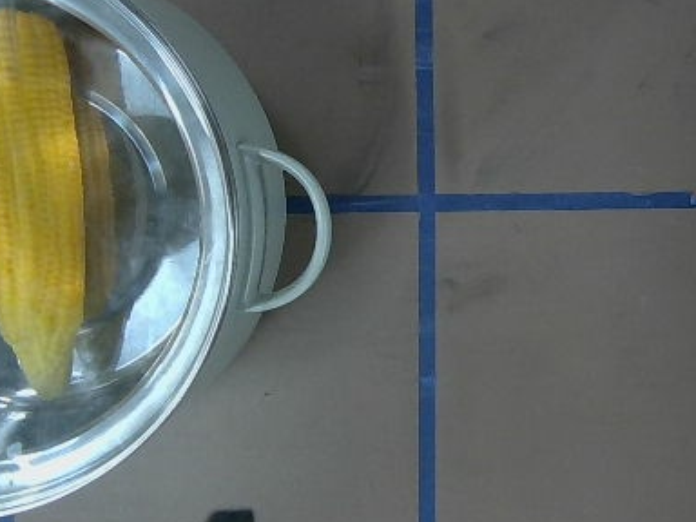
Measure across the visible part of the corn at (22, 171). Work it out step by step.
Real size ~ 17.3 cm
Edges: (0, 10), (54, 394)
Size in pixels = sqrt((54 - 0)**2 + (394 - 10)**2) = 388 px
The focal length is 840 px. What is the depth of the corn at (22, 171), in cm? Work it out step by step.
Distance from the camera = focal length * real size / size in pixels = 840 * 17.3 / 388 = 37.5 cm
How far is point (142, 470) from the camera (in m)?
0.486
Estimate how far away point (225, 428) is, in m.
0.486
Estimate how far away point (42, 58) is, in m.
0.382
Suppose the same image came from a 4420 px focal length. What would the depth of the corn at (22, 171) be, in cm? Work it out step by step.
Distance from the camera = focal length * real size / size in pixels = 4420 * 17.3 / 388 = 197.1 cm
